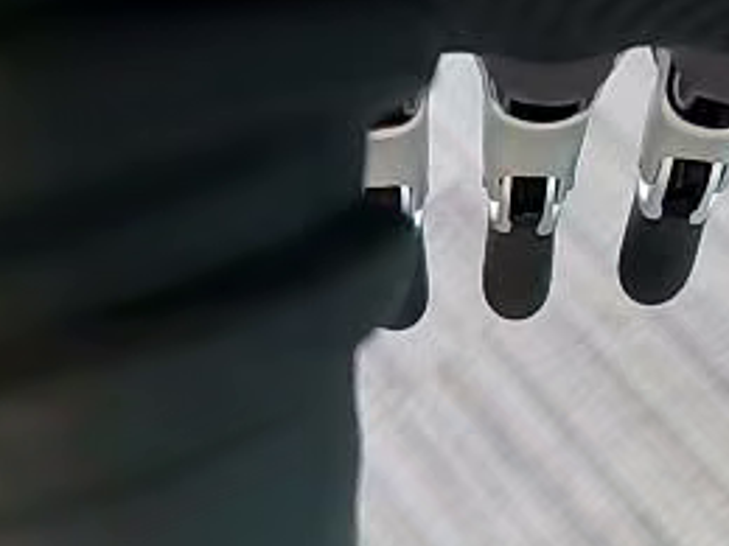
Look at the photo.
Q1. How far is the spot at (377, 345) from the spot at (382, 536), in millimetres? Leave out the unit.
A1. 157

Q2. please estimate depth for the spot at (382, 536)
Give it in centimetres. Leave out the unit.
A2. 64.1

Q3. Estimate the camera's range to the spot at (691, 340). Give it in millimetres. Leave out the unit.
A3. 569

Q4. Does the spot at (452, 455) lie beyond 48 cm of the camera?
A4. yep

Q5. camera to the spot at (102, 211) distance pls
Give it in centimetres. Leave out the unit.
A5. 5.2

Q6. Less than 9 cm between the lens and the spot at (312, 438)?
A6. yep

